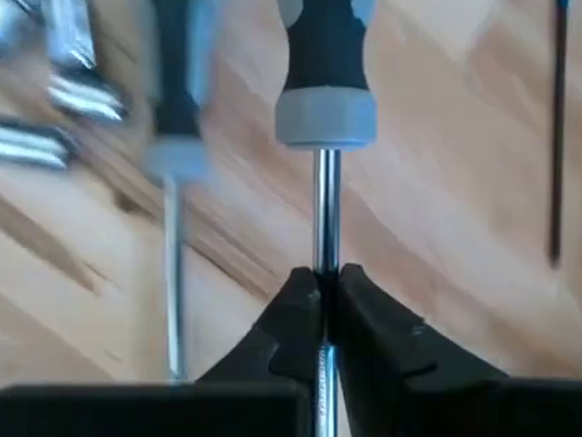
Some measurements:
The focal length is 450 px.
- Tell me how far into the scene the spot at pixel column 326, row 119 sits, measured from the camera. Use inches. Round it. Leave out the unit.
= 4
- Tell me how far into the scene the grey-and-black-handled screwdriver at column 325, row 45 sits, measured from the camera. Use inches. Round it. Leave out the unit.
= 4
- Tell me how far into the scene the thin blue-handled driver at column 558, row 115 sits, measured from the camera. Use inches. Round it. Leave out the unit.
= 8
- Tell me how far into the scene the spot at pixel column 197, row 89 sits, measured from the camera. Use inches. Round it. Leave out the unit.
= 6
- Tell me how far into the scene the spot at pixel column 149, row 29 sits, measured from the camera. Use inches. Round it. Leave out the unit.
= 6
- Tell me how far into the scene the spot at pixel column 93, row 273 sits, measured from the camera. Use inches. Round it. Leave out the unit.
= 6
